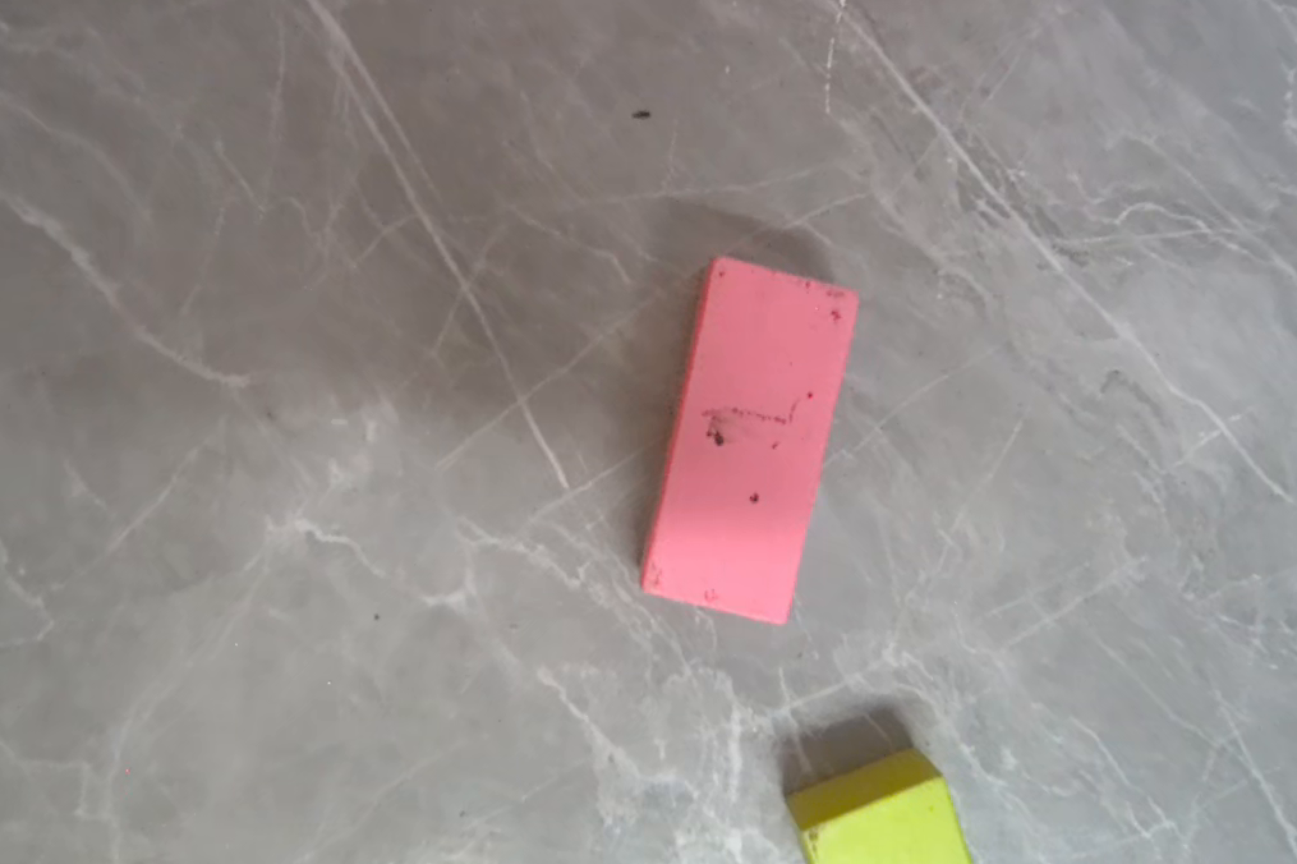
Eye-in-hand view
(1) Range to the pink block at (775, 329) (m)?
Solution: 0.159 m from the camera.
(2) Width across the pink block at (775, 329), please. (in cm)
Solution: roughly 2.8 cm
